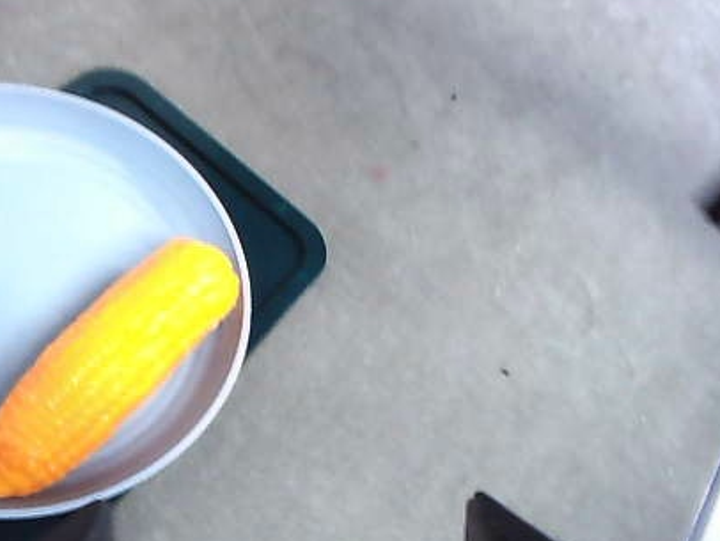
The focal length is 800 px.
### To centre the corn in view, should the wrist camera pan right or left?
Left.

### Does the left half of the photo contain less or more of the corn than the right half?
More.

